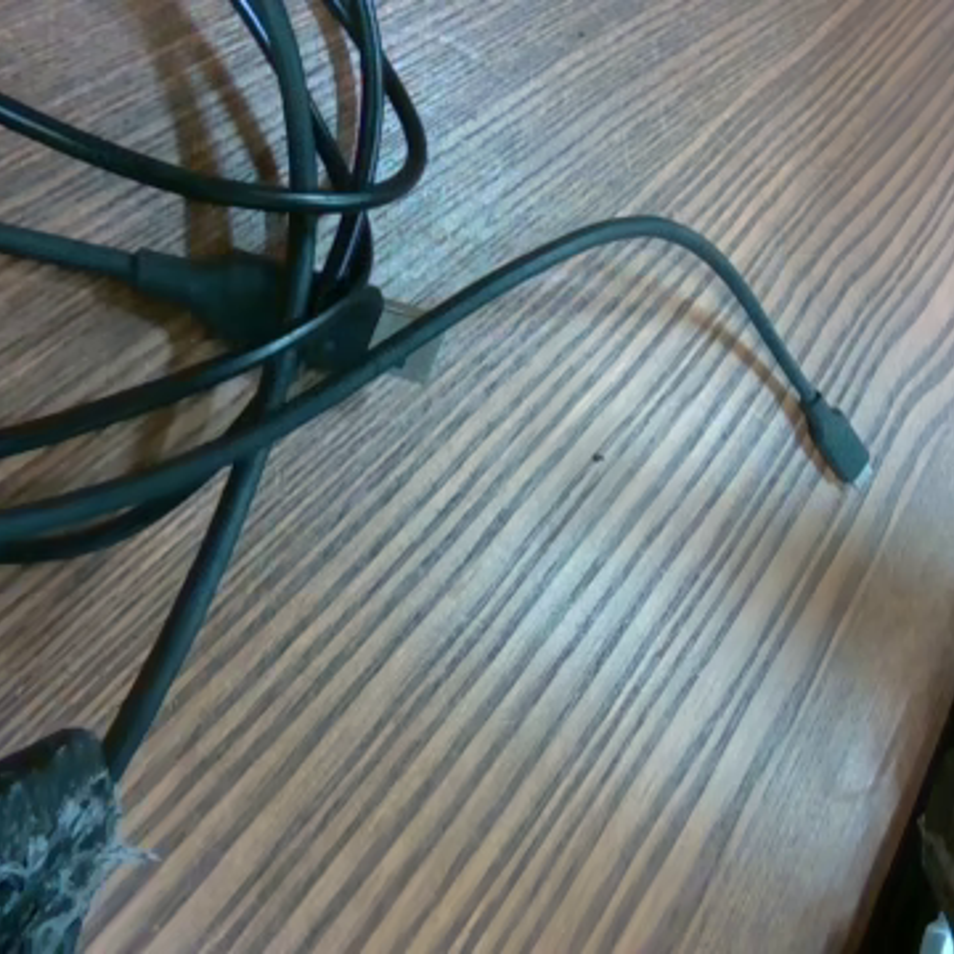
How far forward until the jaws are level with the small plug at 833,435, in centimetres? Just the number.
16.8

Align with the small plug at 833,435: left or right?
right

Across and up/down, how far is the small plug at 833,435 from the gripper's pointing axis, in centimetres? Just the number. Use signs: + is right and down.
(9.1, 3.0)

